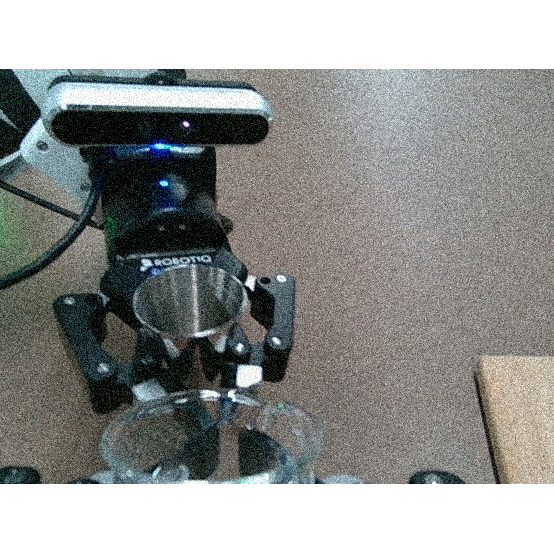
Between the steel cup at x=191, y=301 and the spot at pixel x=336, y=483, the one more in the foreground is the spot at pixel x=336, y=483.
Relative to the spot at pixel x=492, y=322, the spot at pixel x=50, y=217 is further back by 0.21 m.
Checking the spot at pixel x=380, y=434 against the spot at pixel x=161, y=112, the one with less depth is the spot at pixel x=161, y=112.
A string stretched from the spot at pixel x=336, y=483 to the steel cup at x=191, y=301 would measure 0.11 m.
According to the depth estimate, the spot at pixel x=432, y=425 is 0.32 m from the camera.
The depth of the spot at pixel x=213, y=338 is 0.19 m.
